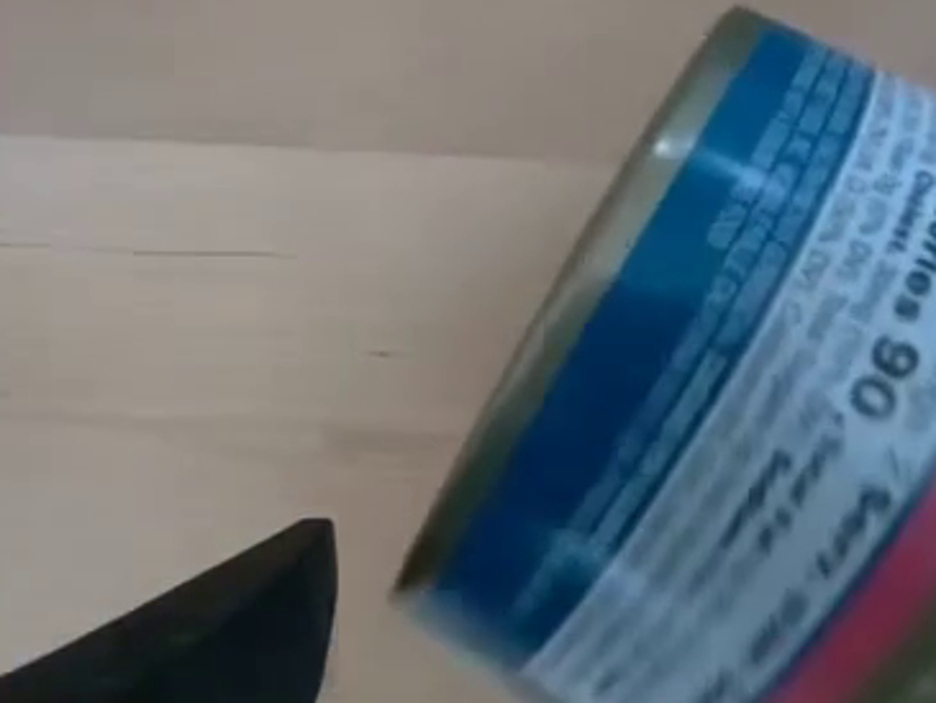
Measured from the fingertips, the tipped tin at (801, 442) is 51 millimeters away.
